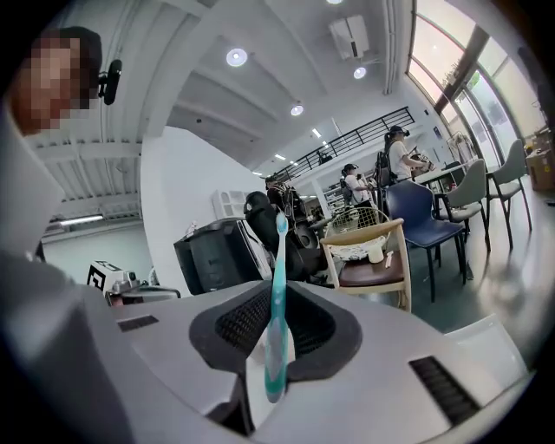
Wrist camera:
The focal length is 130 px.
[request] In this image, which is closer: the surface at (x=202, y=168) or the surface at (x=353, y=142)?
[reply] The surface at (x=202, y=168)
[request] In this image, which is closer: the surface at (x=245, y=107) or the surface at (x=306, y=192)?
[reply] The surface at (x=245, y=107)
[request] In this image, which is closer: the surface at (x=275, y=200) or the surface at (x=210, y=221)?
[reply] The surface at (x=275, y=200)
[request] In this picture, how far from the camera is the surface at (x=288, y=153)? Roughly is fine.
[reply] 21 ft
